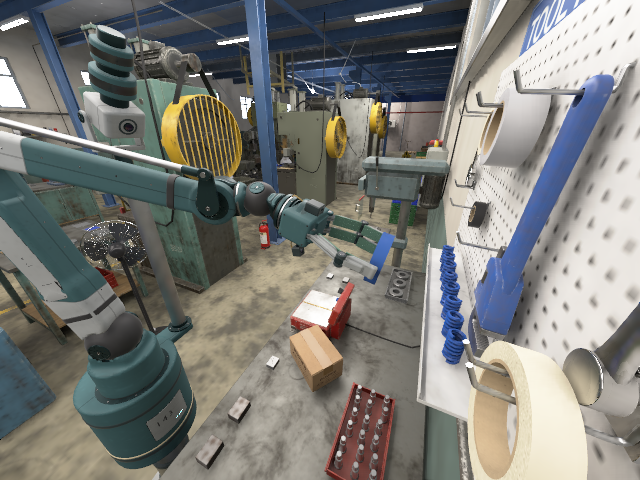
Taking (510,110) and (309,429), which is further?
(309,429)

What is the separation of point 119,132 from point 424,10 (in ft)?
22.304

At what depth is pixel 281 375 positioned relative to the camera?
1030 mm

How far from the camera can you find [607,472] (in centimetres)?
15.5

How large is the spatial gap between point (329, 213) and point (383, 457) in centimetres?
82.2

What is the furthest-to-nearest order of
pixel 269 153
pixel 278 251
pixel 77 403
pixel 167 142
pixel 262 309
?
pixel 278 251, pixel 269 153, pixel 262 309, pixel 167 142, pixel 77 403

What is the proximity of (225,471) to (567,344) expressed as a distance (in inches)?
38.58

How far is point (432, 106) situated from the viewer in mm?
17952

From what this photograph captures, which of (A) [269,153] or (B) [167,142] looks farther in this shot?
(A) [269,153]

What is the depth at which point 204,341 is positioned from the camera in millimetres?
2224

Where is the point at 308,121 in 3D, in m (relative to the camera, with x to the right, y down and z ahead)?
(-0.259, -2.666, 5.276)

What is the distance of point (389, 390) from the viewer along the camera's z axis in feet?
3.189

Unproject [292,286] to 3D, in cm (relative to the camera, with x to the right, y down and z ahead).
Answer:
(-35.1, 59.4, 299.6)

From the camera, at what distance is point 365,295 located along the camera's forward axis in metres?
1.522

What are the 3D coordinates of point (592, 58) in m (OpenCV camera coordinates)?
(0.303, -0.202, 0.261)

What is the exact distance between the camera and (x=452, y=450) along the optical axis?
0.546 metres

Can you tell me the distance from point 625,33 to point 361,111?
811.8 centimetres

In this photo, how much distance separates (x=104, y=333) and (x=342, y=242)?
362.4 cm

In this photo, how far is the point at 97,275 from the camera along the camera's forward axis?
67.1 centimetres

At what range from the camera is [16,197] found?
1.807 feet

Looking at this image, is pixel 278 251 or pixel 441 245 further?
pixel 278 251

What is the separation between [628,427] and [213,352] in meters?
2.453

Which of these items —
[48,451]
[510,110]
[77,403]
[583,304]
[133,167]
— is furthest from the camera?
[48,451]
